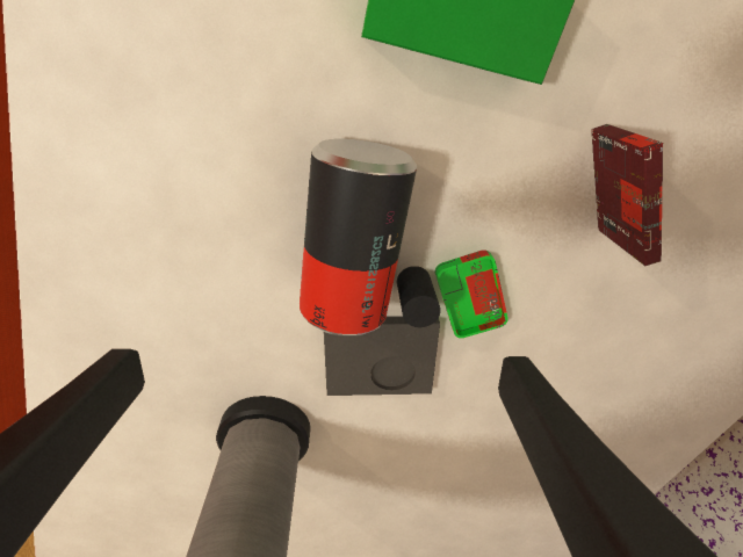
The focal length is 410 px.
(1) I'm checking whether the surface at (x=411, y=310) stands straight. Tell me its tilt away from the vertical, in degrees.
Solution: around 89°
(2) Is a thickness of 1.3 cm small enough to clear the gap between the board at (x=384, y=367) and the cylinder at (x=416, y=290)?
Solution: yes
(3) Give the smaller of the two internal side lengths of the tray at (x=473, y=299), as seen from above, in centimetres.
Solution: around 4.2 cm
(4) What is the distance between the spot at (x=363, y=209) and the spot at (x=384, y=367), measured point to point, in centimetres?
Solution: around 18.5 cm
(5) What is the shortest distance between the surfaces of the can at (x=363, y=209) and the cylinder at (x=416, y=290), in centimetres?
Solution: around 0.9 cm
